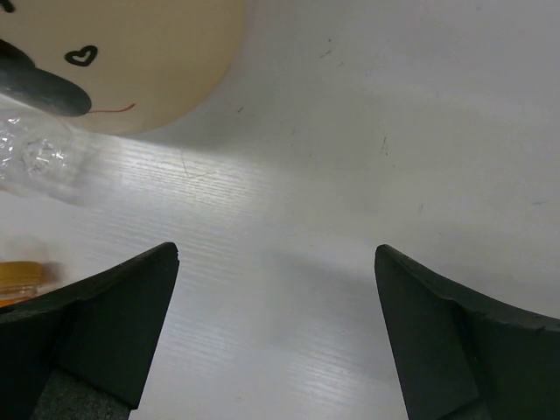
Camera-to-point (200, 287) range?
Options: 0.159 metres | 0.270 metres
0.270 metres
Camera-to-point (465, 94) range?
Options: 0.159 metres | 0.260 metres
0.260 metres
Camera-to-point (360, 115) range?
Options: 0.061 metres | 0.265 metres | 0.127 metres | 0.553 metres
0.265 metres
Camera-to-point (106, 48) range?
Options: 0.371 metres | 0.181 metres | 0.758 metres | 1.550 metres
0.181 metres
